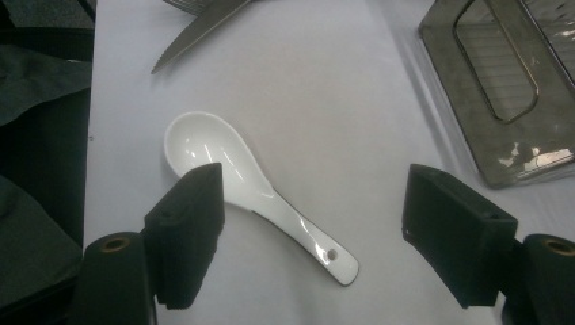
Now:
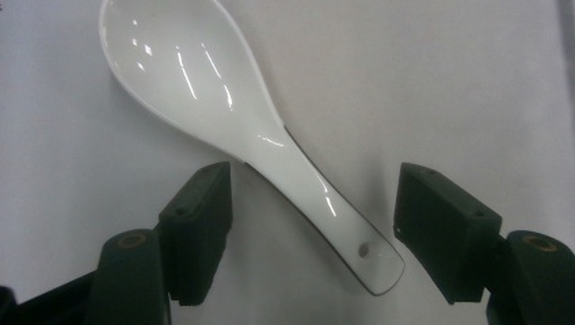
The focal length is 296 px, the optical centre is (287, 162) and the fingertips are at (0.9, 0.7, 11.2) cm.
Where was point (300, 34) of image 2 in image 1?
[274, 133]
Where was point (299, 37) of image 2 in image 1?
[273, 134]
